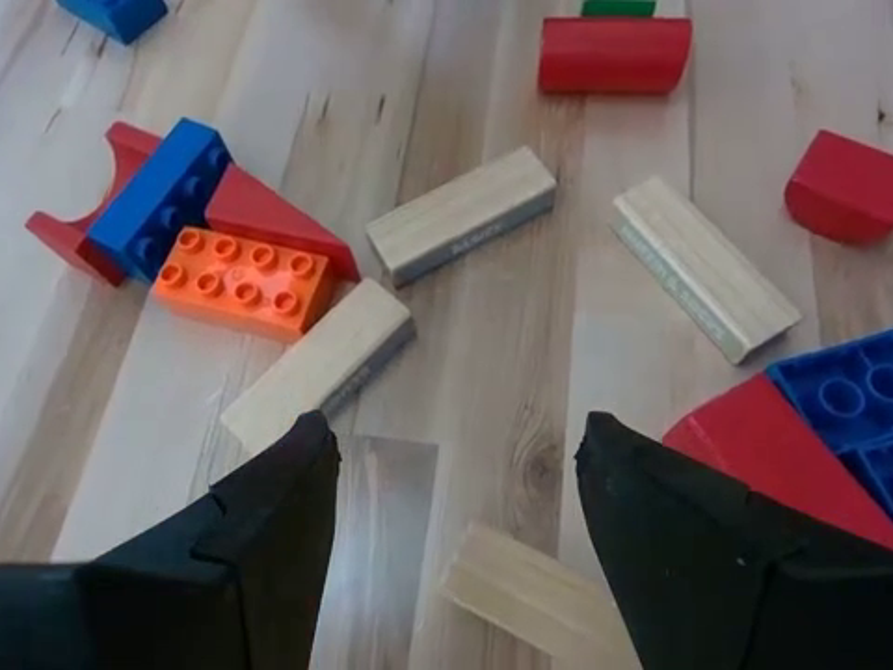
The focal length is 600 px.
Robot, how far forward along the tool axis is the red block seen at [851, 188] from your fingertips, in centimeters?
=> The red block seen at [851, 188] lies ahead of the gripper tips, along the gripper axis, by 12.7 centimeters.
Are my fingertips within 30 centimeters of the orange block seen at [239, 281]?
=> Yes.
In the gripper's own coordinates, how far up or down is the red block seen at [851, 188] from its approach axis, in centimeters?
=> The up/down offset of the red block seen at [851, 188] from the tool axis, in the gripper's frame, is 3.3 centimeters up.
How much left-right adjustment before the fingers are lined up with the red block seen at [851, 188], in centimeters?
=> To be in line with the red block seen at [851, 188], the fingertips should slide 15.4 centimeters to the right.
